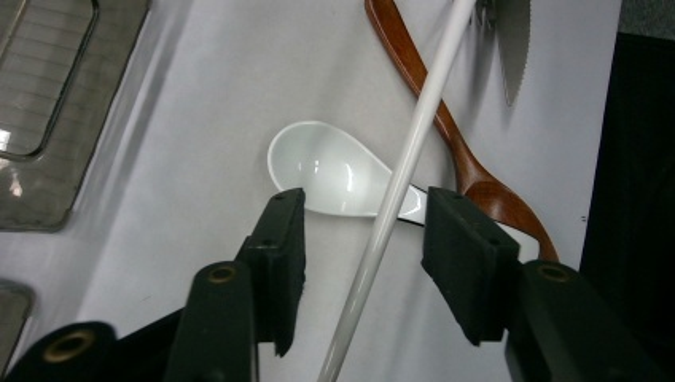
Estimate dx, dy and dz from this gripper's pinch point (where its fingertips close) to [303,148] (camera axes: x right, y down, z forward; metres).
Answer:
(-0.026, -0.027, 0.054)

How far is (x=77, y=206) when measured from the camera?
0.601ft

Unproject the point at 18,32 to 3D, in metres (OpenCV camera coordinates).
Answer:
(-0.124, -0.062, 0.134)

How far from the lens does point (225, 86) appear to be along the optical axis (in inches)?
7.53

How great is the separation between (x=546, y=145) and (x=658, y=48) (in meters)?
0.18

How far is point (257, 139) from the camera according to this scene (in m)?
0.19

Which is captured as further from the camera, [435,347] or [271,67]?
[271,67]

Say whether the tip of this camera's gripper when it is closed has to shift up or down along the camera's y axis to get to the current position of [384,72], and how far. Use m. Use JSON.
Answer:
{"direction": "up", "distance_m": 0.072}

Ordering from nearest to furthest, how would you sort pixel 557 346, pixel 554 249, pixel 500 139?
pixel 557 346, pixel 554 249, pixel 500 139

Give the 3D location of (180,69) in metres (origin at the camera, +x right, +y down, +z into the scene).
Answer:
(-0.088, -0.069, 0.194)

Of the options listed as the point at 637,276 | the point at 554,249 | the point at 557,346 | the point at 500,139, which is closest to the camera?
the point at 557,346

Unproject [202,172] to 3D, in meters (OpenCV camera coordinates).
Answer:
(-0.071, -0.010, 0.184)

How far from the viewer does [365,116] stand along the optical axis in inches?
7.28

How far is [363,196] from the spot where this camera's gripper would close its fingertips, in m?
0.05

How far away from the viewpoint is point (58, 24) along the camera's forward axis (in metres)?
0.15

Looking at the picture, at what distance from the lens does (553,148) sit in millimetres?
178

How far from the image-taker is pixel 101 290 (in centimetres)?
17.6

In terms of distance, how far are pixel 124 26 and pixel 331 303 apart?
18.3cm

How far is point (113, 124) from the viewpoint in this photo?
0.623ft

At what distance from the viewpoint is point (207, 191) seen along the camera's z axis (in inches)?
7.17

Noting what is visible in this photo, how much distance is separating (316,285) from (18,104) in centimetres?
15.0

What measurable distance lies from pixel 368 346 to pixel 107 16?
0.684 feet

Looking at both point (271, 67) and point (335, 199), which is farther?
point (271, 67)

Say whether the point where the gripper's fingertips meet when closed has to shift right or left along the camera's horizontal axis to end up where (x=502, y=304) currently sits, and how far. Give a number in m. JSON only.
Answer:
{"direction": "right", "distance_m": 0.025}
